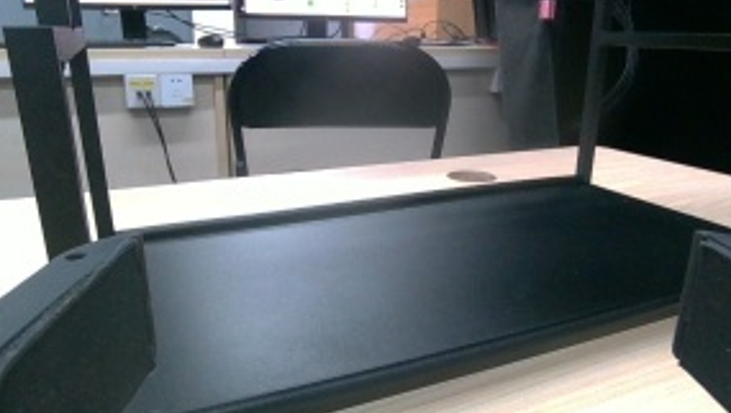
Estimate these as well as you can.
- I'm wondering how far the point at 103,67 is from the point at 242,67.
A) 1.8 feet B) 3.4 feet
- A)
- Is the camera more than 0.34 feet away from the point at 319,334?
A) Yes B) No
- A)
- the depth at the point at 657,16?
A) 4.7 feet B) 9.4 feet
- A)
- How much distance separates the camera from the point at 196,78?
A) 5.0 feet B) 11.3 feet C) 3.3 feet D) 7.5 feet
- A)
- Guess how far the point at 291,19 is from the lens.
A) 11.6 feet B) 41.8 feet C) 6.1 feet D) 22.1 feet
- C)
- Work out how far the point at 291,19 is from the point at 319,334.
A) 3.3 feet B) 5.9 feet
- B)
